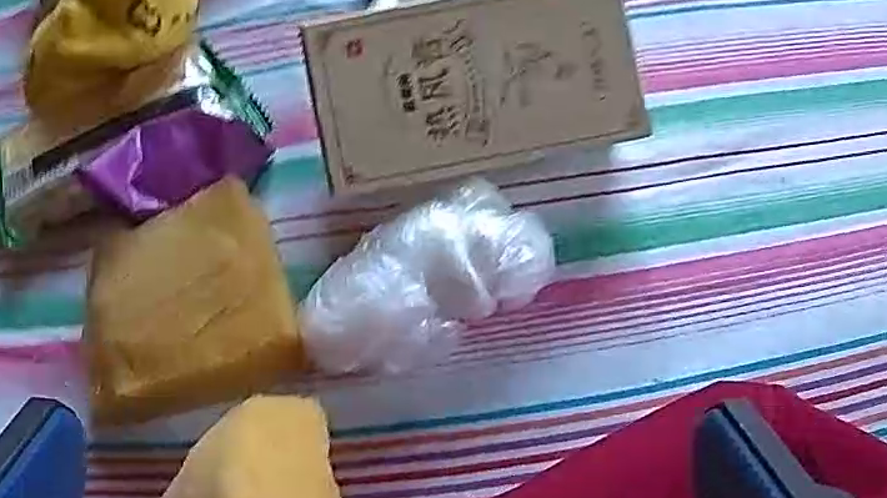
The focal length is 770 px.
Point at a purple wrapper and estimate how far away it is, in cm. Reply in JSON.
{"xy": [151, 167], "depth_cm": 23.3}
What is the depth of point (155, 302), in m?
0.216
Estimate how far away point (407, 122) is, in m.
0.216
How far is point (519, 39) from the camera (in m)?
0.214
